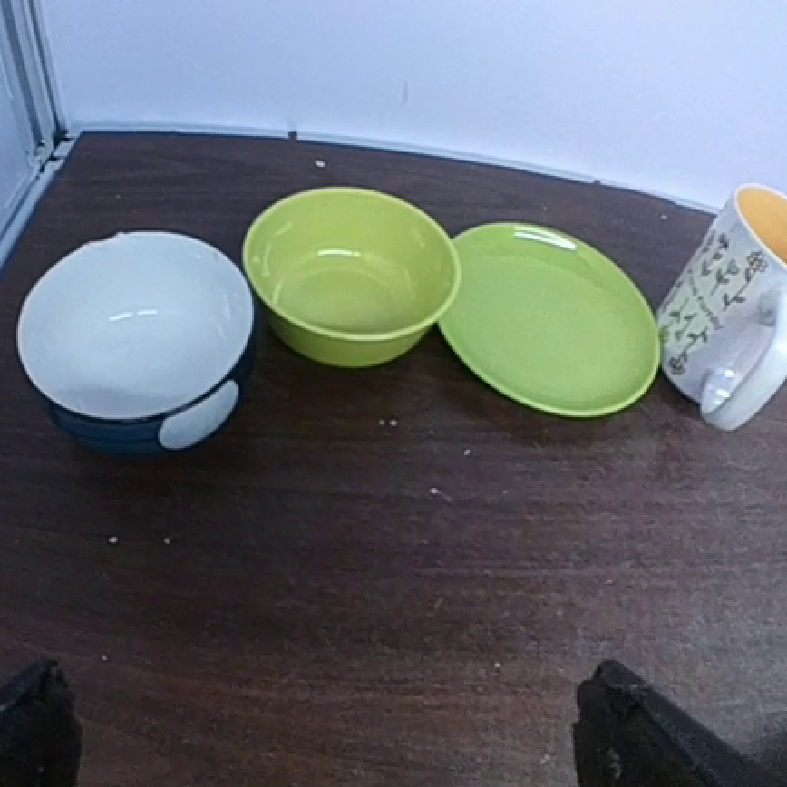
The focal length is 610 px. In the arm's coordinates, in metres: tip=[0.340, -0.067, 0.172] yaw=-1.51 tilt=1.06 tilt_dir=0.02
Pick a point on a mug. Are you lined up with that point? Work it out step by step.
Mug: pixel (766, 278)
Spot straight below the gripper: (297, 749)
Gap right in the picture ≈ 0.229 m
Gap up in the picture ≈ 0.183 m
Picture right, in the arm's axes = (cos(yaw), sin(yaw)) = (cos(-1.51), sin(-1.51)) = (0.061, -0.998)
Picture up, in the arm's axes = (-sin(yaw), cos(yaw)) = (0.998, 0.061)
Move = gap right · picture right + gap up · picture up = 0.229 · (0.061, -0.998) + 0.183 · (0.998, 0.061) = (0.197, -0.217) m
New position = tip + move = (0.340, -0.067) + (0.197, -0.217) = (0.537, -0.284) m
Distance to move = √(0.197² + (-0.217)²) = 0.293 m
Lined up (within 0.02 m)? 0.293 ≥ 0.02, so no
